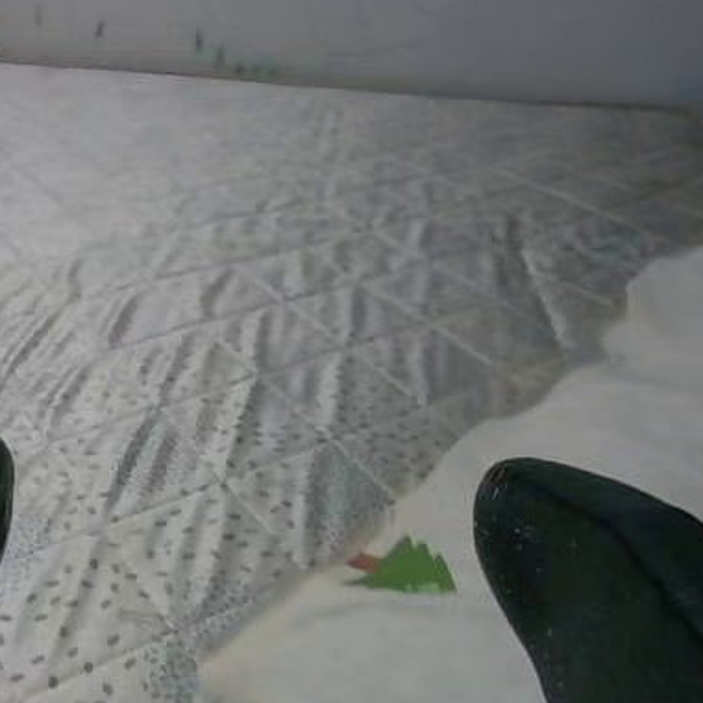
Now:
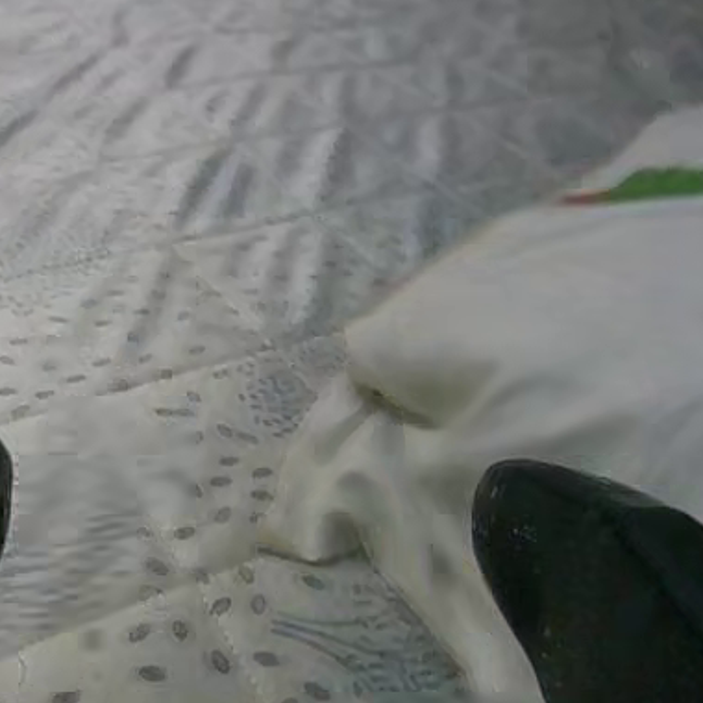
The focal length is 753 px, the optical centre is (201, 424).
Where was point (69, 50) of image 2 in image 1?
[31, 314]
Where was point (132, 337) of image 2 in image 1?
[63, 631]
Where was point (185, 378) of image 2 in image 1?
[102, 670]
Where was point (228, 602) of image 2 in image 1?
out of view
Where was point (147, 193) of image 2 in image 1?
[84, 474]
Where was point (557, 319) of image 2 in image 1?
[317, 699]
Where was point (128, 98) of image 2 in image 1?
[77, 366]
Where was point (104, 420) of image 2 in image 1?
out of view
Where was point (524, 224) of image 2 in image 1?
[315, 595]
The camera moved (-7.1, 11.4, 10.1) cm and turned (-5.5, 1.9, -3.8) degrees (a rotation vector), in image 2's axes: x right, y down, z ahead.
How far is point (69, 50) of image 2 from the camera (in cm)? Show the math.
Match in image 1: (31, 314)
Lens distortion: small
Without the rotation = (31, 314) rotated by (5.5, -1.9, 3.8) degrees = (11, 225)
Shift in y = 225 - 50 = 175 px
Pixels from centre = 225 - 424 = -199 px
Depth = (focal length · move down - pixels from centre · move ahead) / shift = (753 · 11.4 - (-199) · 10.1) / 175 = (8584.2 - (-2009.9)) / 175 = 10594.1 / 175 = 60.5 cm
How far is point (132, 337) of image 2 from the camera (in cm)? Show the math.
Match in image 1: (63, 631)
Lens distortion: small
Without the rotation = (63, 631) rotated by (5.5, -1.9, 3.8) degrees = (29, 546)
Shift in y = 546 - 337 = 209 px
Pixels from centre = 546 - 424 = 122 px
Depth = (focal length · move down - pixels from centre · move ahead) / shift = (753 · 11.4 - 122 · 10.1) / 209 = (8584.2 - 1232.2) / 209 = 7352 / 209 = 35.2 cm
